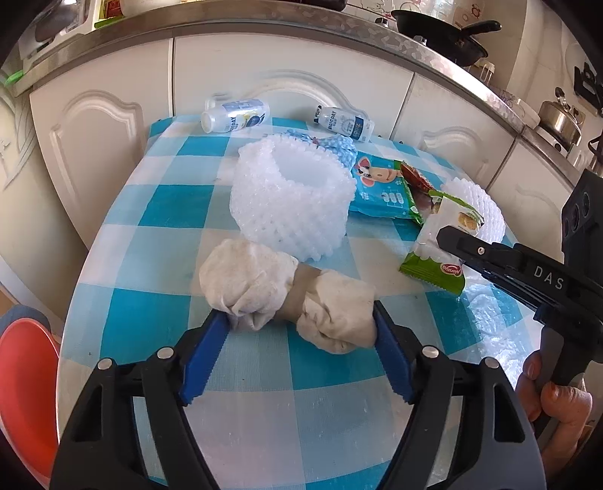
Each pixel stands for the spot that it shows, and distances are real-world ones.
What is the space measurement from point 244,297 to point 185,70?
0.374 m

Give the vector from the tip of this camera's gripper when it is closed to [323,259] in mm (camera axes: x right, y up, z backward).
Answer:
(19, 25, -35)

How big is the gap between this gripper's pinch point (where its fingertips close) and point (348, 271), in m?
0.052

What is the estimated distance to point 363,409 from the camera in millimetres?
101

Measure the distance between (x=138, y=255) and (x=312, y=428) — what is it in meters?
0.154

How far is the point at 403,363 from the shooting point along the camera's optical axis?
0.069 meters

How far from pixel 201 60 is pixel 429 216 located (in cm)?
37.8

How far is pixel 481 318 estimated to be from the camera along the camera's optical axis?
0.157 m

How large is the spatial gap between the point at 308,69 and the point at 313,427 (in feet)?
1.391

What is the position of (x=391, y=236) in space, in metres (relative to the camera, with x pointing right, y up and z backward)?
(0.085, 0.008, -0.199)

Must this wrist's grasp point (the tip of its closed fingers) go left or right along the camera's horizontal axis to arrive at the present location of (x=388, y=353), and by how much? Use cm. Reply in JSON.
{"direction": "right", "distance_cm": 3.8}

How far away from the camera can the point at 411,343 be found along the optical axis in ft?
0.254

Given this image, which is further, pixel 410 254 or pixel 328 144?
pixel 328 144

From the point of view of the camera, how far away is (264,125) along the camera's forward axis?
12.27 inches

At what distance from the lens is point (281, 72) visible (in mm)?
291

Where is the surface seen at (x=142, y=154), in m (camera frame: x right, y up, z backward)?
(-0.305, 0.180, -0.352)

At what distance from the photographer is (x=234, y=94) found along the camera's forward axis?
0.309 metres

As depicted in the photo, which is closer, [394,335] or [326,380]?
[394,335]

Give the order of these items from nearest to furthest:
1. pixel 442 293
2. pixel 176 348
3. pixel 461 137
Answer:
1. pixel 176 348
2. pixel 442 293
3. pixel 461 137

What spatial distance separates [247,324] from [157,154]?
23.0cm

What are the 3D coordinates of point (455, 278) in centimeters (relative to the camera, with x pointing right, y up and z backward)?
(12.3, -2.5, -15.0)

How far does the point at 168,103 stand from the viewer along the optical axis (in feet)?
0.959

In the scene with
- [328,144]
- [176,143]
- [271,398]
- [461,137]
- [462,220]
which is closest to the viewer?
[271,398]

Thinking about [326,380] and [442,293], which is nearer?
[326,380]

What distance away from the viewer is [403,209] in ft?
0.649

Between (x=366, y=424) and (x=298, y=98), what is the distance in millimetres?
418

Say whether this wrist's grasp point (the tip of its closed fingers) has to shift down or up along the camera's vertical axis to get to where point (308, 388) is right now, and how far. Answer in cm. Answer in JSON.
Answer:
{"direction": "down", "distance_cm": 4.1}
